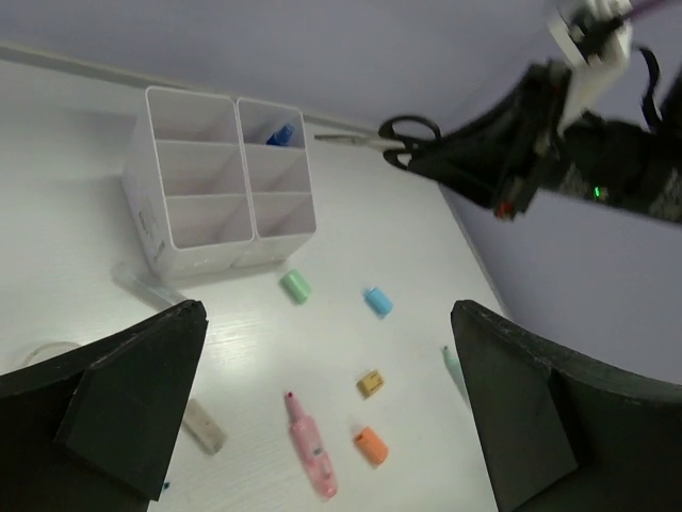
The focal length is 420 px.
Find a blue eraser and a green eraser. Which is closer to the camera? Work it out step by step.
Blue eraser: at (379, 303), depth ~ 61.6 cm
Green eraser: at (292, 282), depth ~ 53.7 cm
Compare the depths: 53.7 < 61.6
Closer to the camera: green eraser
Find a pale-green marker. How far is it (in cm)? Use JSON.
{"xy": [449, 356], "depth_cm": 65.9}
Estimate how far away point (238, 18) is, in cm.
56.9
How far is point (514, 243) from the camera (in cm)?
88.0
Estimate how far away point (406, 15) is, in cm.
66.8
